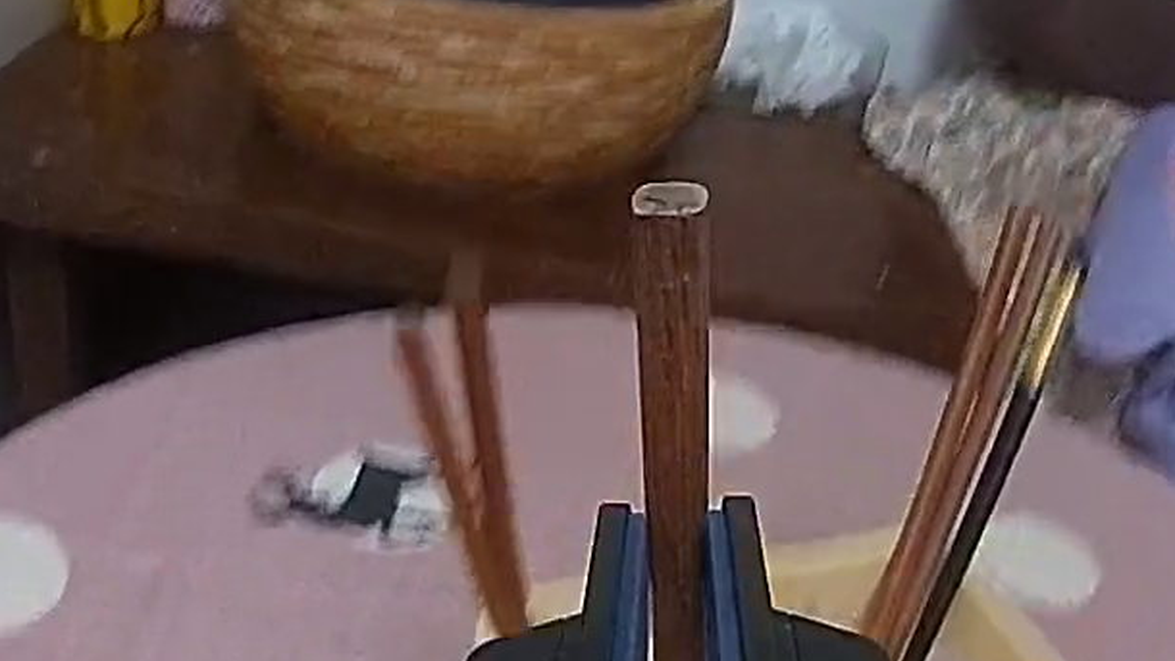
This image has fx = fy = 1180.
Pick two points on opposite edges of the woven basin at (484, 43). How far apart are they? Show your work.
True span ≈ 34.9 cm
Edges: (223, 10), (711, 79)
Apparent span = √((711 − 223)² + (79 − 10)²) = 493 px
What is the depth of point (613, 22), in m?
0.75
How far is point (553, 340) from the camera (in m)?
0.67
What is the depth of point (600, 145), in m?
0.80
